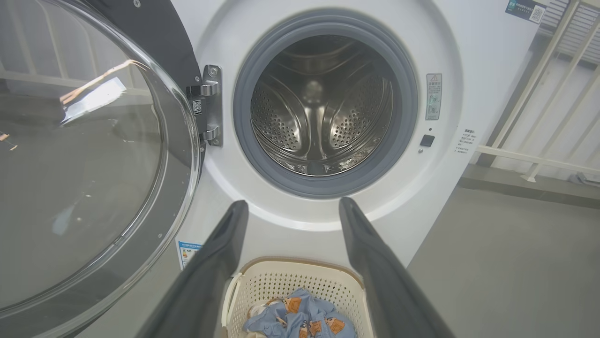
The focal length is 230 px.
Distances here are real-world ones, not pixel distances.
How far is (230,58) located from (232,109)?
81mm

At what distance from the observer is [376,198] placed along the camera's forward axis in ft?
1.642

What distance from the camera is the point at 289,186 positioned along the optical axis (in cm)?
48.6

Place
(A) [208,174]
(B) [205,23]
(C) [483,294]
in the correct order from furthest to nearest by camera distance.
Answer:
1. (C) [483,294]
2. (A) [208,174]
3. (B) [205,23]

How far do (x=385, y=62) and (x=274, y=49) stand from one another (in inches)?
7.00

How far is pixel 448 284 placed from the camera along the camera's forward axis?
708mm

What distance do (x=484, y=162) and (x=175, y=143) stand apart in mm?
1626

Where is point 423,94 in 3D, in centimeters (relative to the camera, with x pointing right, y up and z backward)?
(21.3, 11.6, -39.5)

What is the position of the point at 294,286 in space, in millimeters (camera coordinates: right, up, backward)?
(-12, -305, -565)

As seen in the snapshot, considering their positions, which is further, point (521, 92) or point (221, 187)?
point (521, 92)

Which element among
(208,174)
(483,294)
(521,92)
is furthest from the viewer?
(521,92)

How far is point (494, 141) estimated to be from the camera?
121.3 centimetres

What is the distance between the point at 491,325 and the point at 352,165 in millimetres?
609

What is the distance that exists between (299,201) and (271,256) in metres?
0.162

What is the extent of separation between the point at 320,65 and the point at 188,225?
53.7 centimetres

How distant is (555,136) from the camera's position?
1135 millimetres

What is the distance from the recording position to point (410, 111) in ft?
1.333

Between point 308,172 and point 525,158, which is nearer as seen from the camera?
point 308,172

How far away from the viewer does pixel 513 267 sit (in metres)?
0.805

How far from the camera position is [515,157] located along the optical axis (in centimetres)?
123.3

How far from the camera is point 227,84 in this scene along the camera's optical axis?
38.2cm

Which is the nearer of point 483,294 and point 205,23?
point 205,23

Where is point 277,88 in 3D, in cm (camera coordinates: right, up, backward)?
(-6.5, 22.2, -70.2)
